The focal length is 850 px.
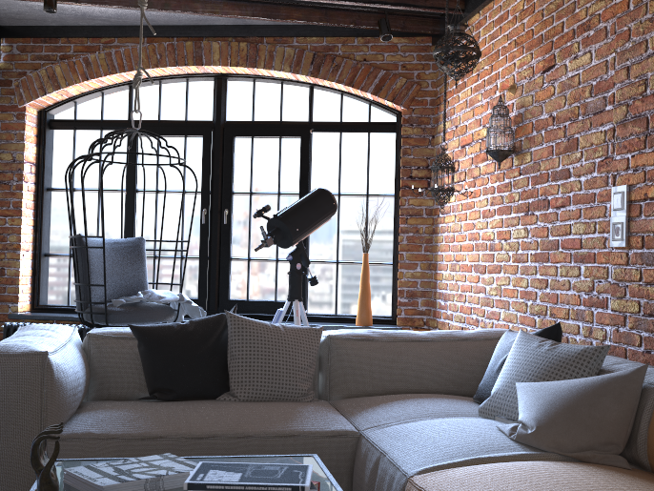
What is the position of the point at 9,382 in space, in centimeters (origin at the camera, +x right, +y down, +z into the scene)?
(-107, 46, 288)

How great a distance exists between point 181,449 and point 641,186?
2051mm

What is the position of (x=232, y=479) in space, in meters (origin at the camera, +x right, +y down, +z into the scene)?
(-0.21, 0.51, 1.85)

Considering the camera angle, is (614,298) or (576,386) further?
(614,298)

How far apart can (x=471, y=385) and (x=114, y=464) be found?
2069 millimetres

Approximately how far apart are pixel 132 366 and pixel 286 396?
0.68 meters

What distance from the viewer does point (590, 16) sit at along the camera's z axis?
3.83 metres

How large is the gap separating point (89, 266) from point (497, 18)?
9.05ft

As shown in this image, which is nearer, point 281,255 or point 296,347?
point 296,347

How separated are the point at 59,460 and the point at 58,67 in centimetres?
471

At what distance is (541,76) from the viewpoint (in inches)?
170

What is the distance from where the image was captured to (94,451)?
9.63ft

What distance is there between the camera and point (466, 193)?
541cm

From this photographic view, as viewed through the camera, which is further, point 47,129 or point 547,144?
point 47,129

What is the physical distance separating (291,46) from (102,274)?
2.36 m

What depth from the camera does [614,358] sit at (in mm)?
3161

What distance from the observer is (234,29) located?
6.31m

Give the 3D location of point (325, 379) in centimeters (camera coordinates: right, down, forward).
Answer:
(-1, 61, 387)

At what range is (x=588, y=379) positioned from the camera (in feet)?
9.01

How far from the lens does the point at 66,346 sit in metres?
3.38

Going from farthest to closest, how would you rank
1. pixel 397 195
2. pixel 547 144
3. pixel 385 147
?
pixel 385 147 → pixel 397 195 → pixel 547 144

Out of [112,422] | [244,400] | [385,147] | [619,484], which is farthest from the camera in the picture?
[385,147]

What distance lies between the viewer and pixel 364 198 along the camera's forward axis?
44.2m
